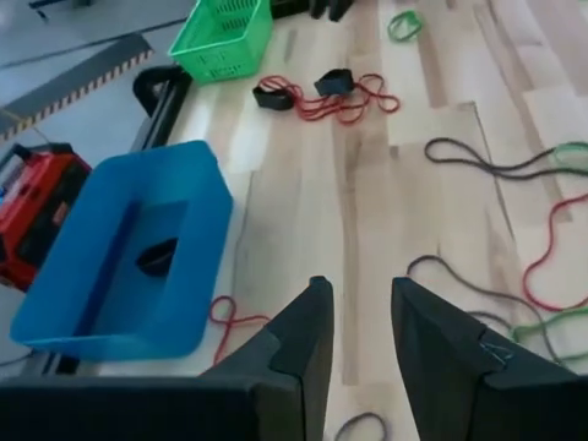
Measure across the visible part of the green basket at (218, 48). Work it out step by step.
True span ≈ 12.4 cm
Edge pixels: (174, 41), (267, 41)
Span in pixels = 267 - 174 = 93 px
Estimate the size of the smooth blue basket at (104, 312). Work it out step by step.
True span ≈ 18.8 cm
Edge pixels: (100, 361), (149, 151)
Span in pixels = sqrt((149 - 100)^2 + (361 - 151)^2) = 216 px
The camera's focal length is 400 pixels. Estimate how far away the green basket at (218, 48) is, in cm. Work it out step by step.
Distance from the camera = focal length * true span / span in pixels = 400 * 12.4 / 93 = 53.3 cm
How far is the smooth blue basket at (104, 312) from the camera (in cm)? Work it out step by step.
Distance from the camera = focal length * true span / span in pixels = 400 * 18.8 / 216 = 34.8 cm
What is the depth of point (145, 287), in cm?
36.0
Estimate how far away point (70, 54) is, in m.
3.110
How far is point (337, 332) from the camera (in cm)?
28.9
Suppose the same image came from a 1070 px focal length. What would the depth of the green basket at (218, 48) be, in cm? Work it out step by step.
Distance from the camera = focal length * true span / span in pixels = 1070 * 12.4 / 93 = 142.7 cm
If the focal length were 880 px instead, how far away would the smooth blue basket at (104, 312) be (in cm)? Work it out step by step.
Distance from the camera = focal length * true span / span in pixels = 880 * 18.8 / 216 = 76.6 cm
